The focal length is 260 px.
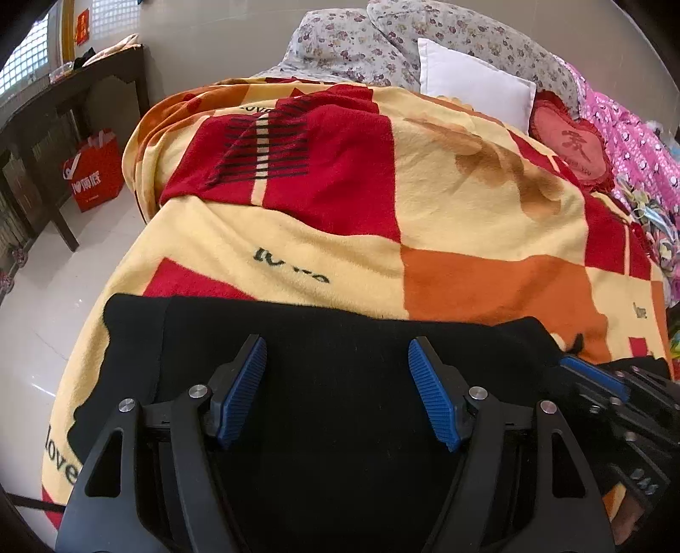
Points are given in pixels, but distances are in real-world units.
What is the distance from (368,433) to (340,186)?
18.7cm

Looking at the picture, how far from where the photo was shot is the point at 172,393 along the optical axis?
0.100 m

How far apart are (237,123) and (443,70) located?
0.651 meters

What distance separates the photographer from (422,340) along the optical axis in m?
0.110

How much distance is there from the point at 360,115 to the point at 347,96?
0.086 m

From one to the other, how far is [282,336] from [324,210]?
0.117 m

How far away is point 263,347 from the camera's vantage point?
110 mm

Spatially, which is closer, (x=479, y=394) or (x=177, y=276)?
(x=479, y=394)

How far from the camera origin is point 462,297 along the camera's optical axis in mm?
176

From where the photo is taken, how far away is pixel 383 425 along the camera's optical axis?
0.102 m

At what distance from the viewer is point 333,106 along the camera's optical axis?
0.227 m

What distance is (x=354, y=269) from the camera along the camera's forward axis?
184mm

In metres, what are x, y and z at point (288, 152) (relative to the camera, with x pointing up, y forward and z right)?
(0.120, 0.227, -0.046)

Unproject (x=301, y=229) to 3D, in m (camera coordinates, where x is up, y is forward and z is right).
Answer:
(0.037, 0.193, -0.027)

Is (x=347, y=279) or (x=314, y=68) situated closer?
(x=347, y=279)

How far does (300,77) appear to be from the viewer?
58.8 cm

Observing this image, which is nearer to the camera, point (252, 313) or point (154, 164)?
point (252, 313)

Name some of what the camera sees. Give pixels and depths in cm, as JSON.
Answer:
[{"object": "black pants", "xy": [340, 383], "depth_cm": 11.1}, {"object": "checked blanket", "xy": [467, 212], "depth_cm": 21.9}, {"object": "white pillow", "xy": [475, 81], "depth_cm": 50.2}]
